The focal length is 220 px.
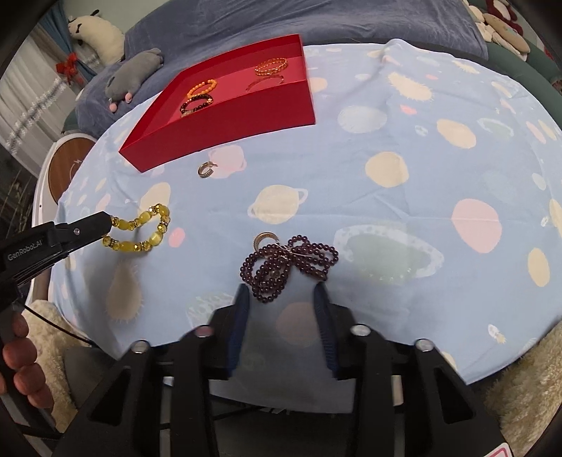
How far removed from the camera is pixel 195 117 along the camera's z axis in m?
0.177

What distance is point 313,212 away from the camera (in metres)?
0.149

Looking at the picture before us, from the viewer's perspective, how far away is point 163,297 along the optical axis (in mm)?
152

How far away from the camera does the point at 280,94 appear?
158mm

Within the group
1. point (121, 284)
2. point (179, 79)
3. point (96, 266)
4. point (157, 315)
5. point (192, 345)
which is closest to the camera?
point (192, 345)

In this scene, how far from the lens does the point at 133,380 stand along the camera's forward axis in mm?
47

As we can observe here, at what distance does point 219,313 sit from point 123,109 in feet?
4.184

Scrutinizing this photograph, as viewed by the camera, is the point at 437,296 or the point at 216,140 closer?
the point at 437,296

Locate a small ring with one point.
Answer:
(263, 240)

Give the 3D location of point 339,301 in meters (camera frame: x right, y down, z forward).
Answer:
(0.033, 0.037, 0.119)

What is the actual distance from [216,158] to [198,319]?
6.00 inches

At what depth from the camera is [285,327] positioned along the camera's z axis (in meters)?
0.120

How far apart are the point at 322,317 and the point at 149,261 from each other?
16.1cm

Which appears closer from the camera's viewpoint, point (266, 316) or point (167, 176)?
point (266, 316)

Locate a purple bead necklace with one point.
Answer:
(288, 262)

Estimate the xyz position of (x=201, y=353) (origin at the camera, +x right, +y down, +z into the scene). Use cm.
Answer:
(-2.9, 4.2, 6.6)

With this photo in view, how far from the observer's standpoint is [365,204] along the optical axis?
14.1 centimetres

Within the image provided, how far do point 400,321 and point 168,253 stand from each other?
0.594 feet

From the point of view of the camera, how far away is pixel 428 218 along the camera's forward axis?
0.123 meters
